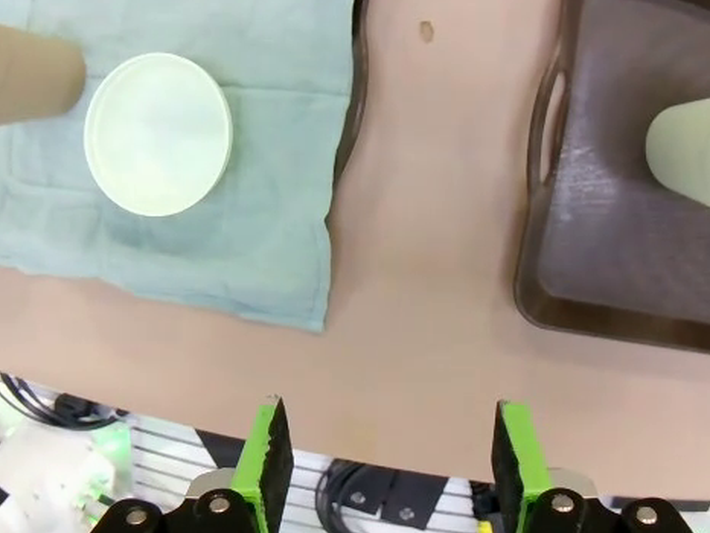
Input: Depth to the dark tray at pixel x=622, y=273, please. Use cm. Number only.
Output: 39.3
Input: quick check: pixel x=415, y=98 or pixel x=0, y=273 closer to cam?
Output: pixel x=415, y=98
Input: For this image, determine the depth of pixel x=334, y=150. Use cm. Number only.
Output: 37.5
